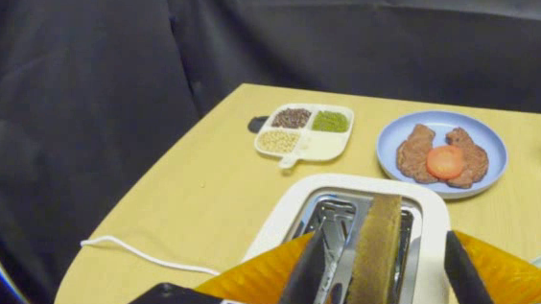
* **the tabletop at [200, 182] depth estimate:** 48.6 centimetres
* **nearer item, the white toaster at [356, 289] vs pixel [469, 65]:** The white toaster at [356, 289]
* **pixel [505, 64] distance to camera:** 51.1 centimetres
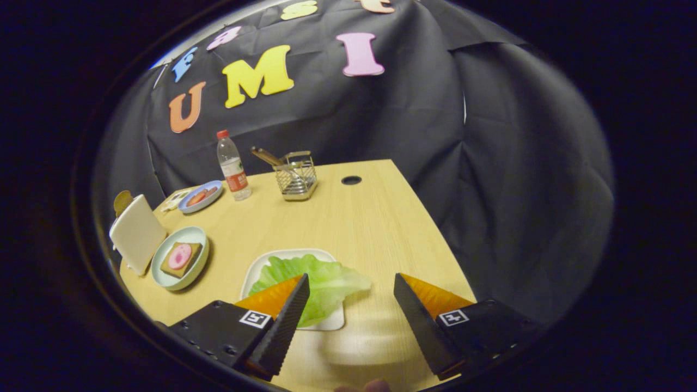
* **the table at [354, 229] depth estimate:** 30.9 centimetres
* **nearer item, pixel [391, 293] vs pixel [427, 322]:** Pixel [427, 322]
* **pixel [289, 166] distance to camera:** 36.0 centimetres
